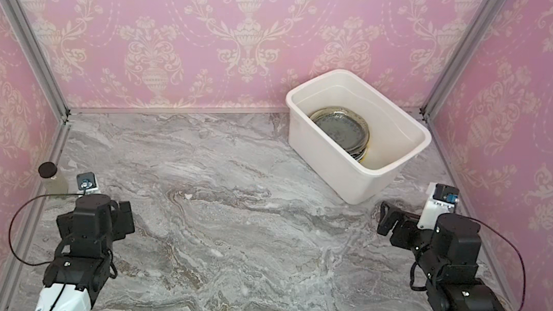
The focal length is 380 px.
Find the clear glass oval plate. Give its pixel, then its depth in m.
(351, 132), 1.115 m
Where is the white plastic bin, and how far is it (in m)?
(394, 134), 1.011 m
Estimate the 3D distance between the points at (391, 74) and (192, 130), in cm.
63.6
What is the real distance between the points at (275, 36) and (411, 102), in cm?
54.1
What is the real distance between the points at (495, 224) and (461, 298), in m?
0.530
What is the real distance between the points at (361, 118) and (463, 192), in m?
0.359
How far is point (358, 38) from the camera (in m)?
1.067
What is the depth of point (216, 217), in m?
0.995
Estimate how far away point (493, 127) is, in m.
0.991
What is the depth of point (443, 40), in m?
1.070
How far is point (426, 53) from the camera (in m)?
1.110
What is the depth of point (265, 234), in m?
0.964
